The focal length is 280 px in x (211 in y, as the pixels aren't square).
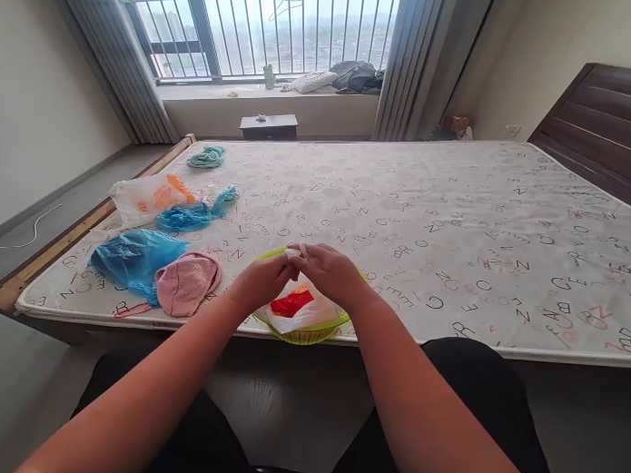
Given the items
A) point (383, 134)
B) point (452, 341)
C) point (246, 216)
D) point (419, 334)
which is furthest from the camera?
point (383, 134)

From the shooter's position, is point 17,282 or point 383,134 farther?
point 383,134

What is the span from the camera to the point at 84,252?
0.933 m

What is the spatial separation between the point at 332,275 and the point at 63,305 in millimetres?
850

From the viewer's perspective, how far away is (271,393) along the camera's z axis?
3.082 feet

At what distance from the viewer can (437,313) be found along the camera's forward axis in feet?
2.575

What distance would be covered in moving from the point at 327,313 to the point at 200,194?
931mm

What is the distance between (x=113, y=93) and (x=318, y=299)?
2823 millimetres

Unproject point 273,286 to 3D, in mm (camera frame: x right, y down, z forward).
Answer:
(-64, 100, 427)

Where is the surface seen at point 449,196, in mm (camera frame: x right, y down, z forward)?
(572, -233, 1263)

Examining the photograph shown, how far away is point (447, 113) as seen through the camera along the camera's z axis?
93.07 inches

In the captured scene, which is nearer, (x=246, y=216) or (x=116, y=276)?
(x=116, y=276)

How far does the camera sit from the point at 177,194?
1.090 meters

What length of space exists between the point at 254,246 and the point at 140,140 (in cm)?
249.1

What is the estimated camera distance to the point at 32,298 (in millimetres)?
778

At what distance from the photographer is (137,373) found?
311 mm

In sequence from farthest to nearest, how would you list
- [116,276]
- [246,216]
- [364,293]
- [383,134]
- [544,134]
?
[383,134] → [544,134] → [246,216] → [116,276] → [364,293]

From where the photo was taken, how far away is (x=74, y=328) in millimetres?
1071

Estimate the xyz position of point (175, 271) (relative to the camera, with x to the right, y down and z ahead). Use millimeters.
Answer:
(-392, 130, 765)

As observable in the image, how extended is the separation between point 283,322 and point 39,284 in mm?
898

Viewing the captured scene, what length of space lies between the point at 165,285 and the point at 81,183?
6.838 ft

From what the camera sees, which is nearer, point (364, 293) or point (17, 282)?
point (364, 293)

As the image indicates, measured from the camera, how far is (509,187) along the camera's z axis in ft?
4.408
